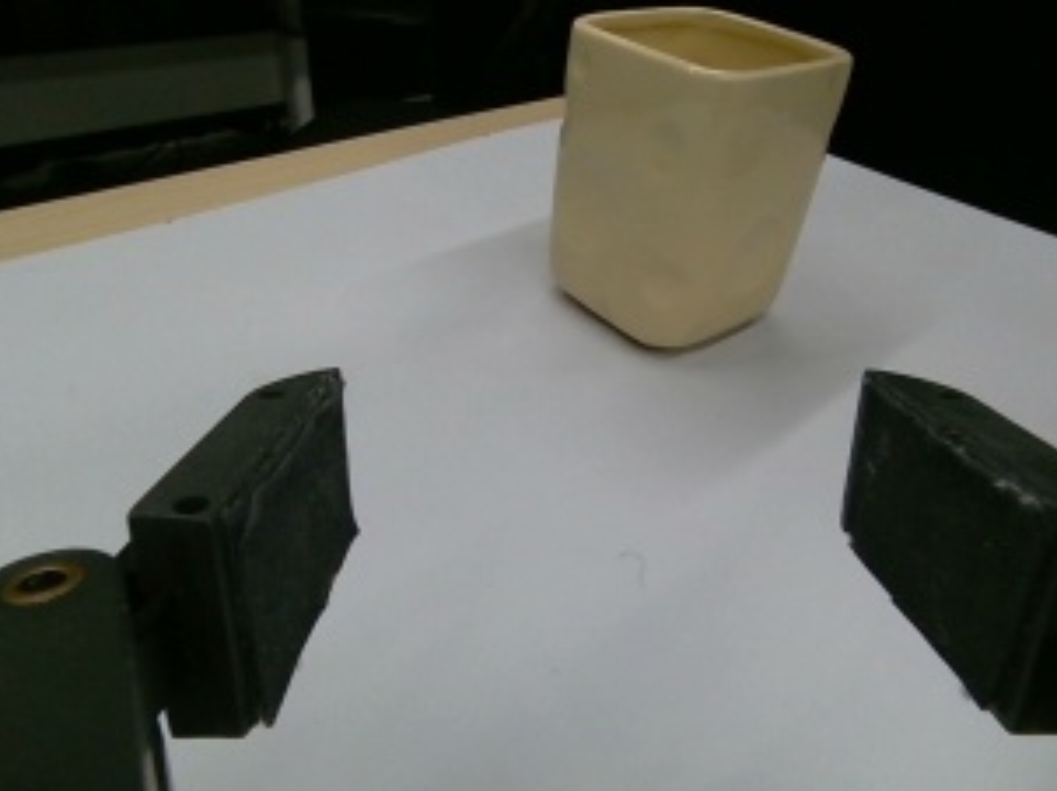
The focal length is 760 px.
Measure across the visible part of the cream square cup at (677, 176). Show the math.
True span ≈ 9.7 cm
Endpoints: (561, 147), (806, 208)
Span in the image = sqrt((806 - 561)^2 + (208 - 147)^2) = 252 px
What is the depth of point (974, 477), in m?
0.082
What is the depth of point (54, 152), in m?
1.777
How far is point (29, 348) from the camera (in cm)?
28.3
